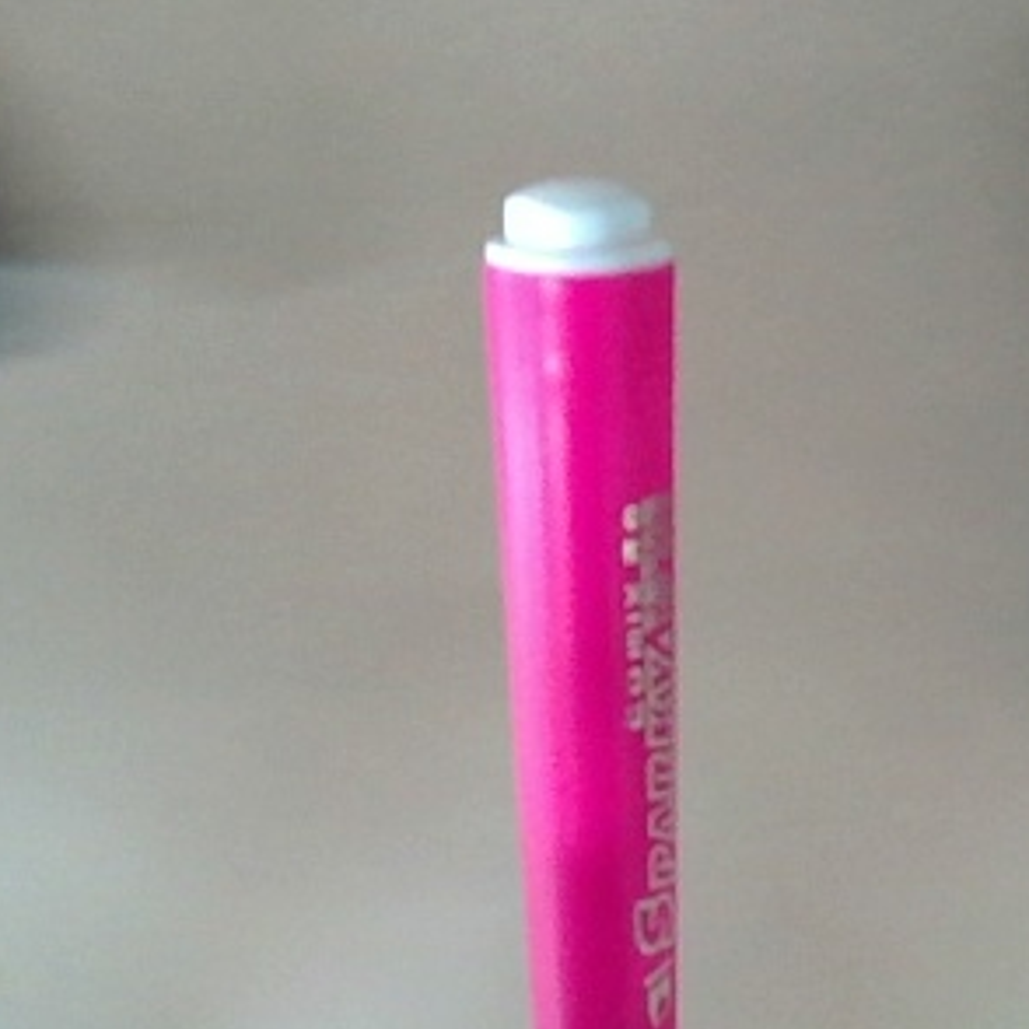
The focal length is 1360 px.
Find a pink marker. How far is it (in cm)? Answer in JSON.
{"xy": [579, 278], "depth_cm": 9.8}
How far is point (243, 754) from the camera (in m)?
0.412
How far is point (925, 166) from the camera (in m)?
0.211
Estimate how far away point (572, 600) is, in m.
0.110
